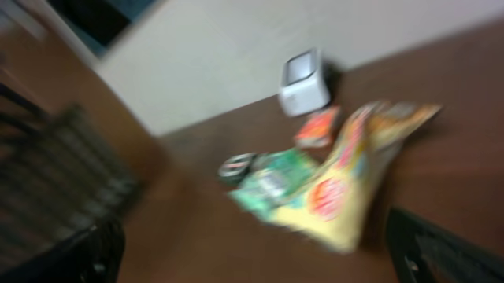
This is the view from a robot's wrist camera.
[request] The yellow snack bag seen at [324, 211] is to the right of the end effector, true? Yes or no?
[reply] Yes
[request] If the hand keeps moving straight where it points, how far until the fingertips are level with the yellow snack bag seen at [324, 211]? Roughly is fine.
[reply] ~4 inches
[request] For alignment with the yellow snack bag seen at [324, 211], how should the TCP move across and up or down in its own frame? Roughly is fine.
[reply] 3 inches to the right, 3 inches down
